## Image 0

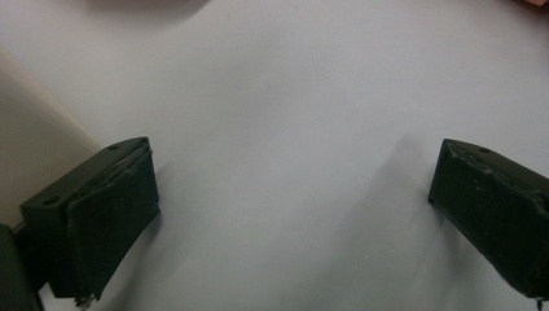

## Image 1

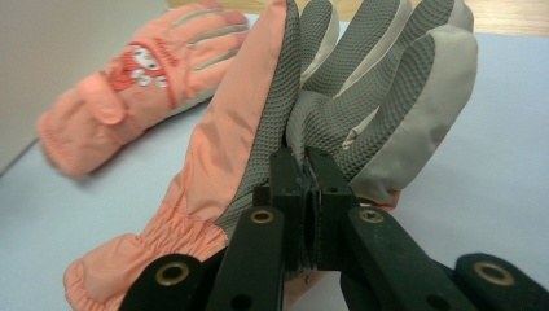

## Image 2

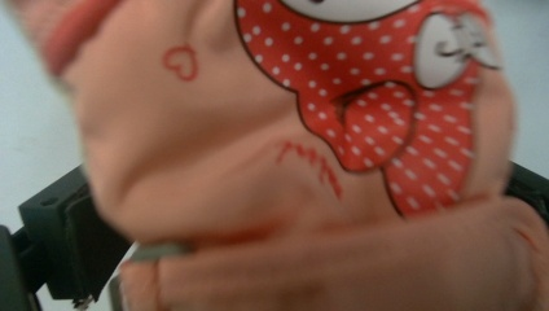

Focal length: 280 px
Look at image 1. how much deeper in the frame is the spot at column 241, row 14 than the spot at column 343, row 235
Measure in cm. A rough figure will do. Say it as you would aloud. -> twenty-one centimetres
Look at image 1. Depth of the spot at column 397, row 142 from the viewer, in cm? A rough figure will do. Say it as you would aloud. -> nine centimetres
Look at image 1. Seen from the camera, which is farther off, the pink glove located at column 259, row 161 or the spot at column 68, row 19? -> the spot at column 68, row 19
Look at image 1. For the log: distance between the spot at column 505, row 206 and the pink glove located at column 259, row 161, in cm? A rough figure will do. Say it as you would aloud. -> fourteen centimetres
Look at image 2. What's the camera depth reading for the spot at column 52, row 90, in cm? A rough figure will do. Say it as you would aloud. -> thirteen centimetres
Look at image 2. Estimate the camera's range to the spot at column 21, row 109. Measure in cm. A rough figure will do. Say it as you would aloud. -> thirteen centimetres
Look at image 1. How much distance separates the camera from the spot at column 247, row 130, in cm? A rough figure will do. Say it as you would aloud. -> eleven centimetres
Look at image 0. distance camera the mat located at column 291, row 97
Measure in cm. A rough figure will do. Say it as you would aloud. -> eleven centimetres
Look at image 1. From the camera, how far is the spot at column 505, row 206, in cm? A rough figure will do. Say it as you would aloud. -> fifteen centimetres
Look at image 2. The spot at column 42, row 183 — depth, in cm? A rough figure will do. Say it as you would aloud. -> twelve centimetres
